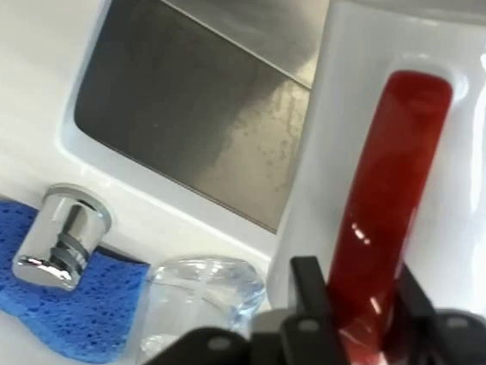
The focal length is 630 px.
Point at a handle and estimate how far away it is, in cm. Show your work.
Pixel: (415, 102)
Edges: (345, 207), (411, 225)
Apparent size = sqrt((411 - 345)^2 + (225 - 207)^2) = 68 px
Real size: about 1.6 cm
Depth = focal length * real size / apparent size = 630 * 1.6 / 68 = 14.8 cm
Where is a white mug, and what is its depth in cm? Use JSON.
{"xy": [441, 68], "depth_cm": 15.5}
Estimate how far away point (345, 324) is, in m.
0.15
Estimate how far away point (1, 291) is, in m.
0.37
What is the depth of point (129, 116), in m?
0.40
